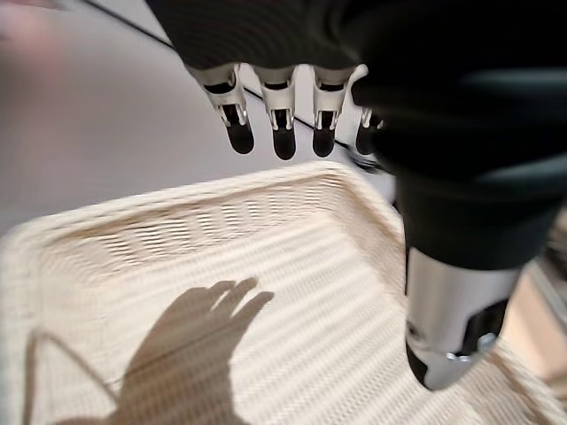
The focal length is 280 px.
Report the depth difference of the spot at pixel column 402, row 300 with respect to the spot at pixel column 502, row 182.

The spot at pixel column 402, row 300 is 26.3 centimetres farther back.

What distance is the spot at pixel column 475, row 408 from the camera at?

25.8 centimetres or so.

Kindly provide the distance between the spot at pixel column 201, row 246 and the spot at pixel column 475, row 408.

I'd say 30.4 centimetres.

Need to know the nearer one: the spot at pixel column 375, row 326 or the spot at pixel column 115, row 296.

the spot at pixel column 115, row 296

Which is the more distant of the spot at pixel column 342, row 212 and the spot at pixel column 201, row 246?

The spot at pixel column 342, row 212 is further away.

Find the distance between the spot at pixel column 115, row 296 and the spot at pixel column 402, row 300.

They're about 28.4 centimetres apart.

